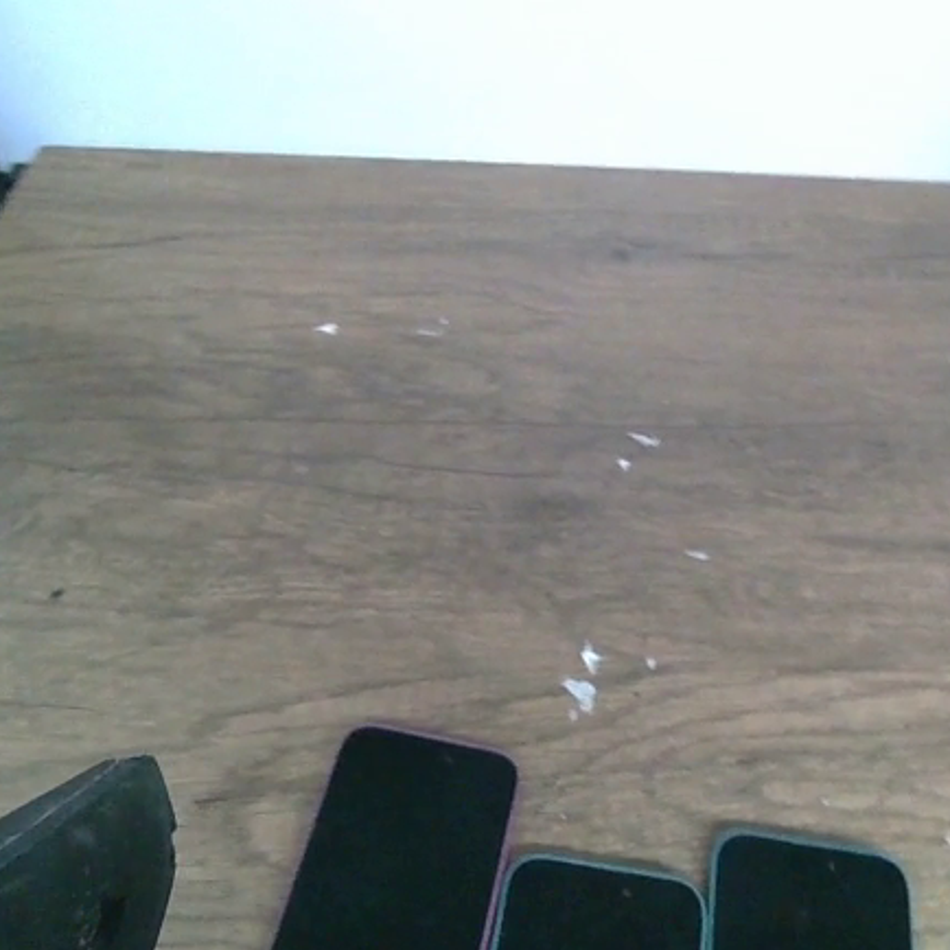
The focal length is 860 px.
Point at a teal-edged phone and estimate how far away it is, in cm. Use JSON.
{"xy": [605, 935], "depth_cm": 29.1}
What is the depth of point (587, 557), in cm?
39.2
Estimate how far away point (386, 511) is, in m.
0.403
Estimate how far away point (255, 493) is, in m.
0.405
